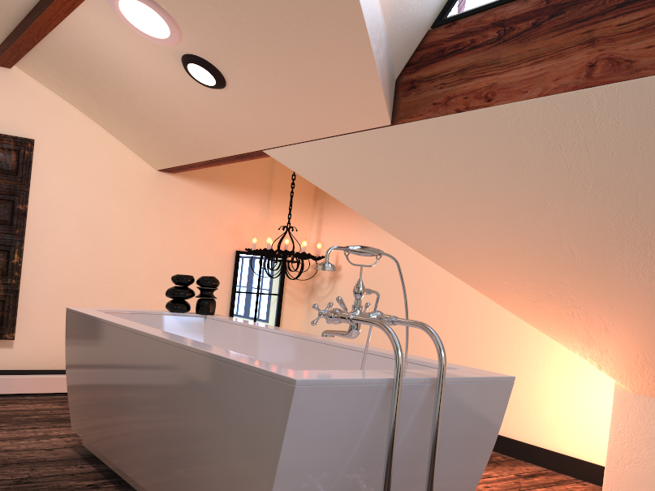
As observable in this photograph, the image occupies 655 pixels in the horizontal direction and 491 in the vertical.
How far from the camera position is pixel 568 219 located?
2.56 m

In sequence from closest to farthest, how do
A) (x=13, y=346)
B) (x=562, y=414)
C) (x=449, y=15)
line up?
(x=449, y=15) < (x=562, y=414) < (x=13, y=346)

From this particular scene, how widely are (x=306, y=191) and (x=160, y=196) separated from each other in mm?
1236

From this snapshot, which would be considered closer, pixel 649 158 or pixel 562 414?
pixel 649 158

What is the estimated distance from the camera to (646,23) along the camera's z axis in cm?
211

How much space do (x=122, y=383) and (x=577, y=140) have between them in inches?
73.1

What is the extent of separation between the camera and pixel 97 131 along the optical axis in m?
4.91

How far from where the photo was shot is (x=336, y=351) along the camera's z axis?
9.21 feet

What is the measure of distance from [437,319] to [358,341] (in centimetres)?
83

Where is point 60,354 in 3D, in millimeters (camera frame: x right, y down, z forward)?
(-1782, 726, 4775)

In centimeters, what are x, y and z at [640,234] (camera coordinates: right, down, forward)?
(103, -4, 237)

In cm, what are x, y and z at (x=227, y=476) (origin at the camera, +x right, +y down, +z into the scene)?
(-28, 65, 200)

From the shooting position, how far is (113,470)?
297cm

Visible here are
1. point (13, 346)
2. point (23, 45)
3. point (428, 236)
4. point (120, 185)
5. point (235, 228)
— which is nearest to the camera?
point (428, 236)

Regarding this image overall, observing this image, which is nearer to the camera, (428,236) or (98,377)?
(98,377)

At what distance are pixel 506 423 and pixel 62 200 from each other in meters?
3.14

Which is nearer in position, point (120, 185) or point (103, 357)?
point (103, 357)

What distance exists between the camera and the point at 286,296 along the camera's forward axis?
5.75 metres

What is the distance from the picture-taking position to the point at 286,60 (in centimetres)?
300

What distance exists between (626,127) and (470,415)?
990 mm

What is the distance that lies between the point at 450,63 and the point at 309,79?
598mm

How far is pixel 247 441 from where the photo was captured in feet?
6.27

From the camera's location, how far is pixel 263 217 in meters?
5.62
